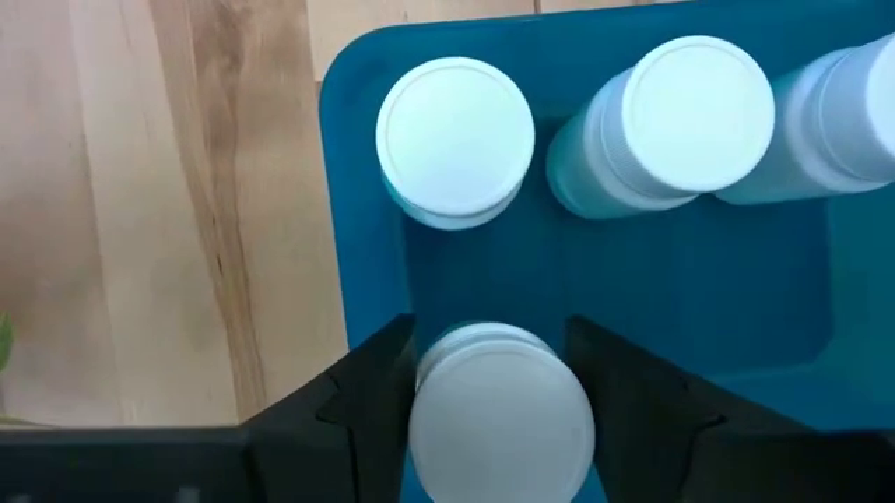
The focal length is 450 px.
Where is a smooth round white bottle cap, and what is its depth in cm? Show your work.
Pixel: (455, 125)
Edge pixels: (455, 57), (455, 215)
Apparent size = 215 − 57 = 158 px
Real size ≈ 3.5 cm
Distance from the camera = focal length × real size ÷ apparent size = 450 × 3.5 ÷ 158 = 10.0 cm
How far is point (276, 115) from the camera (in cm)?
17.4
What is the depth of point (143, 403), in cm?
17.6
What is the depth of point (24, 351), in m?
0.174
